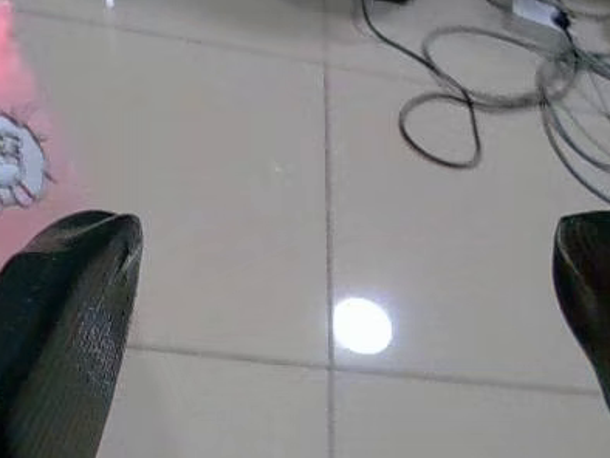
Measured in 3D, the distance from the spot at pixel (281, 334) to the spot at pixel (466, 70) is 0.617 m.
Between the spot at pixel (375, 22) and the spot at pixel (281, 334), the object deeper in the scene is the spot at pixel (375, 22).
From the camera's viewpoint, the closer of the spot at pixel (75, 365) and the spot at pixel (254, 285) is the spot at pixel (75, 365).
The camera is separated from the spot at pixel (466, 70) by 1.106 m.
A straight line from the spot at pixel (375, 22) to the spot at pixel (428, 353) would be 0.632 m long.
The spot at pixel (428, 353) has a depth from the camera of 0.792 m.
